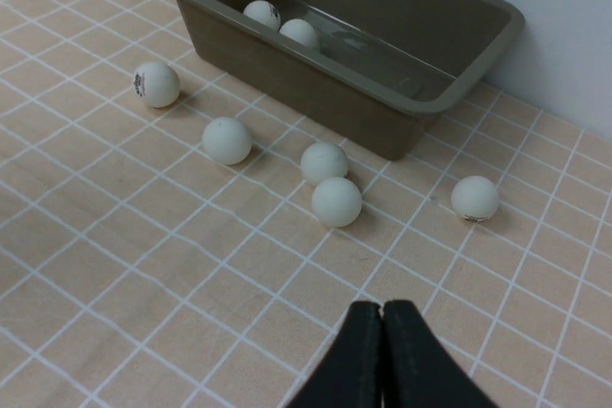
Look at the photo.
[INFO] the ball at x=337, y=199 observed depth: 42.2 cm
[INFO] the ball at x=337, y=199 real width: 3.9 cm
